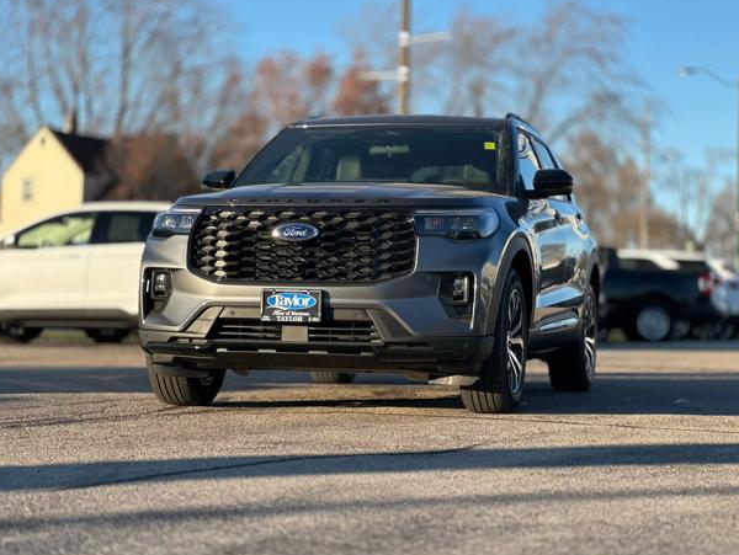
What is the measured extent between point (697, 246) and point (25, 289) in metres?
65.7

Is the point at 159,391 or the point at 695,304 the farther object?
the point at 695,304

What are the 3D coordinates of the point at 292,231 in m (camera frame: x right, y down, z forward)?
(-0.43, -0.25, 7.43)

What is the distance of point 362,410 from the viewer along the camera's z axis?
8265mm

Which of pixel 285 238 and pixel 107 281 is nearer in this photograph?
pixel 285 238

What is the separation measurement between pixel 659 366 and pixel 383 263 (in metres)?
7.45

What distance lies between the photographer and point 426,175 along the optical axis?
8804mm

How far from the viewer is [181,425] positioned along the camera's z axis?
24.2 feet

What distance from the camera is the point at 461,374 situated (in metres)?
7.55

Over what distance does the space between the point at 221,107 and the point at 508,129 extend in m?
54.3

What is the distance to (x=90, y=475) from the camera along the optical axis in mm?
5625

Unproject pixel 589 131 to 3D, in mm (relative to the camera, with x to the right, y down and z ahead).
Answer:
(7846, -5231, 47759)

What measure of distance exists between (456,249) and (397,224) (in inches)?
13.9

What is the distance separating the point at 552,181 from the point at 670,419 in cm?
175

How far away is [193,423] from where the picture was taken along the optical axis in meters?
7.44

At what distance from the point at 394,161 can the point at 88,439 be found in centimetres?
317

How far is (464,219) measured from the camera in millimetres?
7467

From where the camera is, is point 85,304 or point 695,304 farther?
point 695,304

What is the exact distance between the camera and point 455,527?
467cm

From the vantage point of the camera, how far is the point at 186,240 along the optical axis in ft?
25.2

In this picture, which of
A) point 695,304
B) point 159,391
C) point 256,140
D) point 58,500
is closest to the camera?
point 58,500

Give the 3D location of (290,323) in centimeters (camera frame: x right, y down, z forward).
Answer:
(-44, 25, 737)

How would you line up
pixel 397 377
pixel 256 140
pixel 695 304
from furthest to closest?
pixel 256 140 → pixel 695 304 → pixel 397 377
